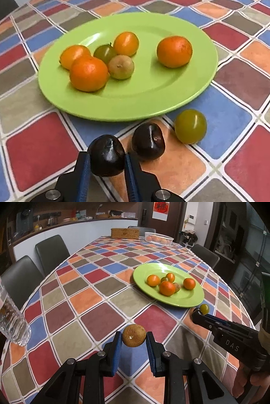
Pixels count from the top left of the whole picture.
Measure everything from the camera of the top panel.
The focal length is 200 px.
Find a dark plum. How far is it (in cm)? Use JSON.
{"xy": [106, 160], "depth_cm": 11.5}
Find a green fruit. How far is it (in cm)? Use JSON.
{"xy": [189, 126], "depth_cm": 14.5}
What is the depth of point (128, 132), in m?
0.17
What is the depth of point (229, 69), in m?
0.20
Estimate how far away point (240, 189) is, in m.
0.12
